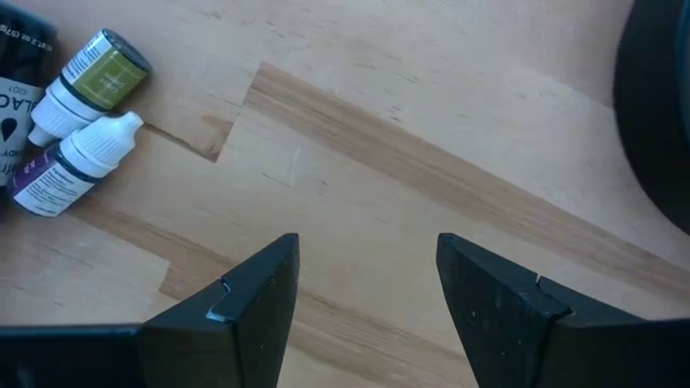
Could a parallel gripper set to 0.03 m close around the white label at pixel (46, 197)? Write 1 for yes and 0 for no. 1
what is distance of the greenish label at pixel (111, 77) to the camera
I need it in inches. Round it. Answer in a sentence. In camera coordinates, the greenish label at pixel (111, 77) has a depth of 5 in.
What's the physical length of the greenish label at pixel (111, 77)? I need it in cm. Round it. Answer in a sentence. From one end to the other, the greenish label at pixel (111, 77) is roughly 2 cm.
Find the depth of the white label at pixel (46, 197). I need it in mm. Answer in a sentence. Along the camera's viewing axis, the white label at pixel (46, 197) is 120 mm out.
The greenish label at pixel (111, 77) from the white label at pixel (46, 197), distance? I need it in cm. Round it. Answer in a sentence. From the greenish label at pixel (111, 77) to the white label at pixel (46, 197) it is 5 cm.
